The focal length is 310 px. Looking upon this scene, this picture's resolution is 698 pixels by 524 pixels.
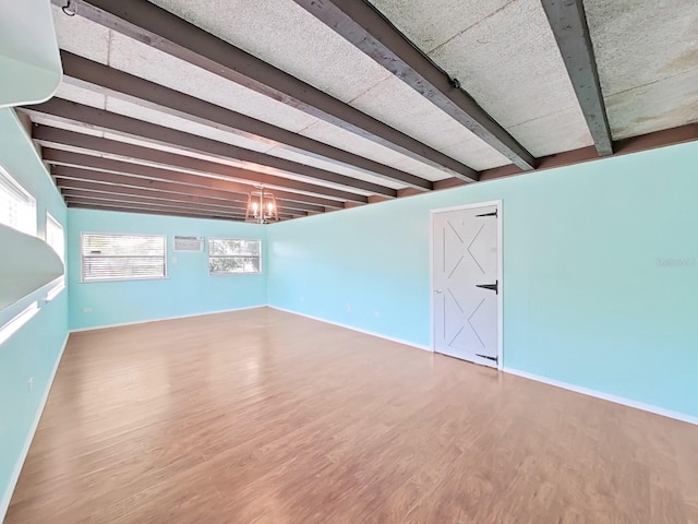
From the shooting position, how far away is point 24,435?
2195 millimetres

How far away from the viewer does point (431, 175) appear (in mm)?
4000

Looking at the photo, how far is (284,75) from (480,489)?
2.75 m

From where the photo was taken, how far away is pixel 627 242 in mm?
2875

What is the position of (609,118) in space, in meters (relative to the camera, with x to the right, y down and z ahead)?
(2.01, -1.11, 2.40)

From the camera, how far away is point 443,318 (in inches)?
170

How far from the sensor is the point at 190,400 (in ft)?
9.76

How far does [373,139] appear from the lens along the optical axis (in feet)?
7.81

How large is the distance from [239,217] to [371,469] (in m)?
6.16

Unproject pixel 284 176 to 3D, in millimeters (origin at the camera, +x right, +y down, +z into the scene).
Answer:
(-827, -1091, 3943)

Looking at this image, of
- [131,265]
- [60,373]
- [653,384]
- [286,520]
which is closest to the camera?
[286,520]

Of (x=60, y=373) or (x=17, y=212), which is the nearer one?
(x=17, y=212)

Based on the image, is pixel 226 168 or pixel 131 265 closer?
pixel 226 168

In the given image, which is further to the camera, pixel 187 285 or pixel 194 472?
pixel 187 285

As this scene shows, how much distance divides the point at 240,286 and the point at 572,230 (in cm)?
690

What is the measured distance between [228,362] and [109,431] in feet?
5.09

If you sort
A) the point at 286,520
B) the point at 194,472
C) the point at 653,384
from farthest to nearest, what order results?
the point at 653,384 > the point at 194,472 > the point at 286,520

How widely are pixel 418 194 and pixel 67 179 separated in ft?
15.2

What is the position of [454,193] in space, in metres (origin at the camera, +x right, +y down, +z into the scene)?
(1.43, -0.93, 4.21)

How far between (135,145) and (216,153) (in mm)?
817

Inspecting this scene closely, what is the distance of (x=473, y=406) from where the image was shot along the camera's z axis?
2.88m

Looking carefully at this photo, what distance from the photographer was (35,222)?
270 cm

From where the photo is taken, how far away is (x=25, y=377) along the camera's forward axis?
2.28 meters
